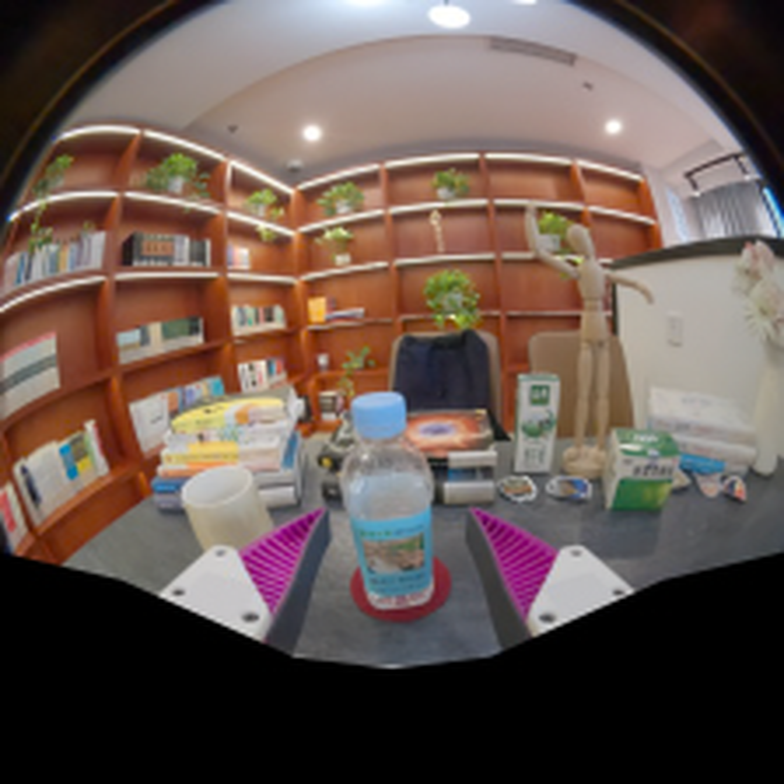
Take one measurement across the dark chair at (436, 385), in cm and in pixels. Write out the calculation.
Physical span: about 35.6 cm
Endpoints: (390, 385), (498, 385)
Apparent span = 498 - 390 = 108 px
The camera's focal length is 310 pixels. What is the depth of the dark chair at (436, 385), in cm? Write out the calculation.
Distance from the camera = focal length * physical span / apparent span = 310 * 35.6 / 108 = 102.2 cm
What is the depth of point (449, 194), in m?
1.942
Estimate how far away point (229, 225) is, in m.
1.743
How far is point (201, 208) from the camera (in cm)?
129.5
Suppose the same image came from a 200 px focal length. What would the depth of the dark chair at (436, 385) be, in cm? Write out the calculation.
Distance from the camera = focal length * physical span / apparent span = 200 * 35.6 / 108 = 65.9 cm
